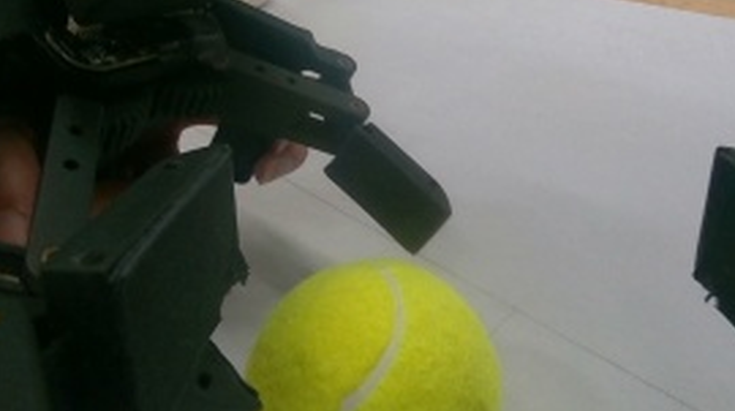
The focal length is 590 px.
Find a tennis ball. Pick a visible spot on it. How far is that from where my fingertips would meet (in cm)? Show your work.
Where the fingertips would meet: pixel (459, 183), depth ≈ 11.2 cm
Tennis ball: pixel (371, 371), depth ≈ 13.2 cm
Forward = object depth - fingertip depth = 13.2 - 11.2 = 2.0 cm
Right of the fingertips ≈ -1.8 cm
Down from the fingertips ≈ 4.3 cm
Straight-line distance = √(forward² + right² + down²) = √(2.0² + (-1.8)² + 4.3²) = 5.1 cm
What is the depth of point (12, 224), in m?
0.133
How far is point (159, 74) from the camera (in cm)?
15.7
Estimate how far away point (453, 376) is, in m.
0.136
